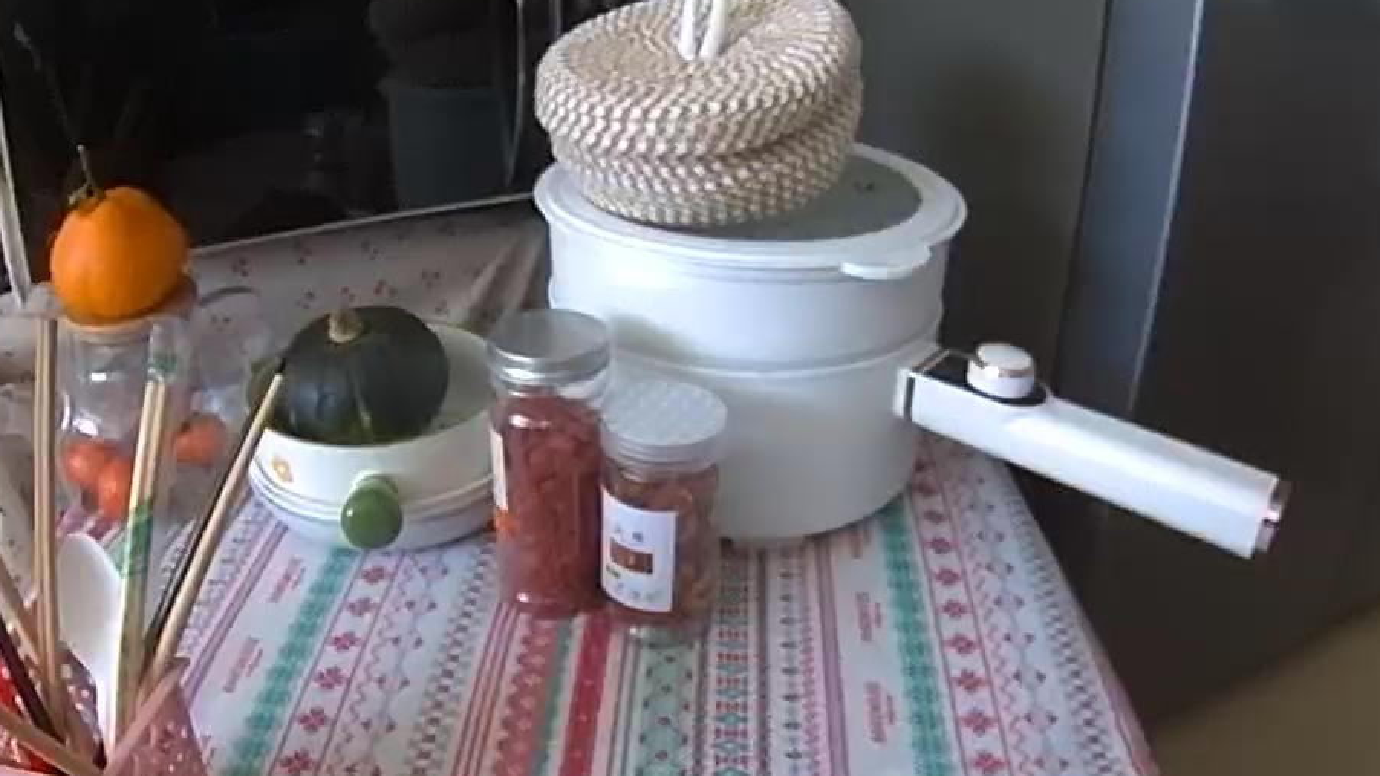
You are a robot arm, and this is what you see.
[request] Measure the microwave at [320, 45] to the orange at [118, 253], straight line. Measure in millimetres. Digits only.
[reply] 201
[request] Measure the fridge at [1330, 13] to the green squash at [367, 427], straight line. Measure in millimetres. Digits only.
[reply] 664
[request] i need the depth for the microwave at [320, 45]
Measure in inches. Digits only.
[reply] 25.8
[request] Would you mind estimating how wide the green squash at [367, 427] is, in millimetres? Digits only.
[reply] 94
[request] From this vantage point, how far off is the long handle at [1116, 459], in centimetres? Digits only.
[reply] 52.8
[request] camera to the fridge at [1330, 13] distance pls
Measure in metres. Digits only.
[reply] 0.590
